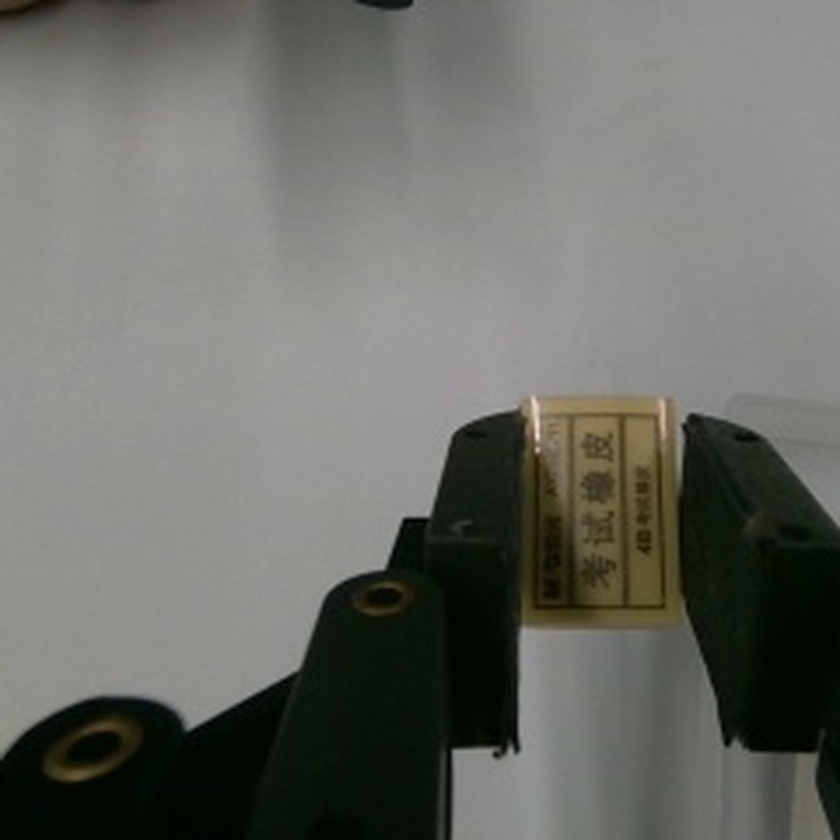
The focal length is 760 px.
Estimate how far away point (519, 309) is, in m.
0.19
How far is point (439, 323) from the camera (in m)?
0.19
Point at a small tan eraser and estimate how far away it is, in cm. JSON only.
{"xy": [603, 582], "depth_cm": 8.6}
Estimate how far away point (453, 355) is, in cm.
18.9
